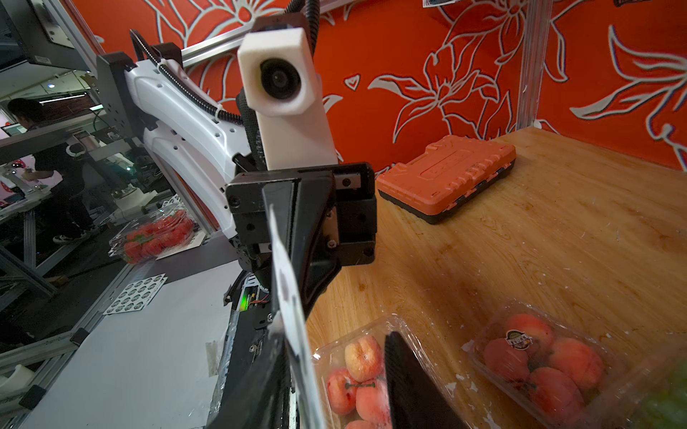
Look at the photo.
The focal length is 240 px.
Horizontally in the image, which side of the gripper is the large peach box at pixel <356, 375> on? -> Right
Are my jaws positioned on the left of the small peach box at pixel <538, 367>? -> Yes
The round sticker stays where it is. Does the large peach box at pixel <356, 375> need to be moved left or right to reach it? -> Right
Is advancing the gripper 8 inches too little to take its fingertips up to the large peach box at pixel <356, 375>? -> No
